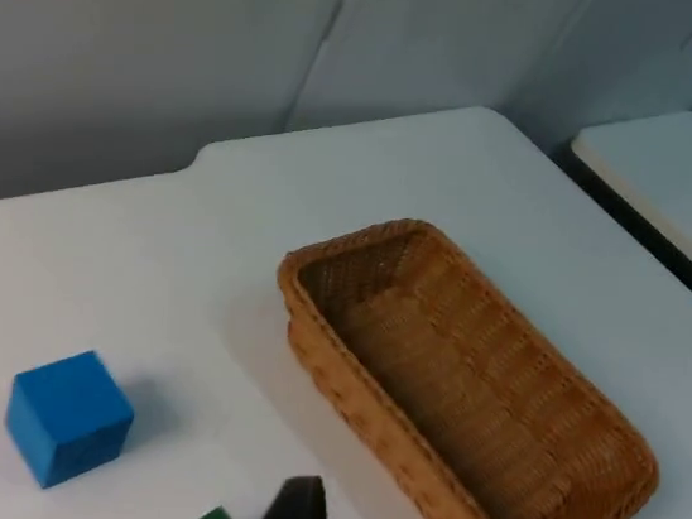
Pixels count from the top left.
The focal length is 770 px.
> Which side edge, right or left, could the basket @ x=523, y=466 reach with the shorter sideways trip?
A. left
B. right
B
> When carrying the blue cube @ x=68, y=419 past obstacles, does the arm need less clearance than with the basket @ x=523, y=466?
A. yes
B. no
A
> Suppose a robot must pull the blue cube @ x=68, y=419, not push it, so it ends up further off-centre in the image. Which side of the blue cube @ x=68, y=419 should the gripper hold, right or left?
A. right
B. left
B
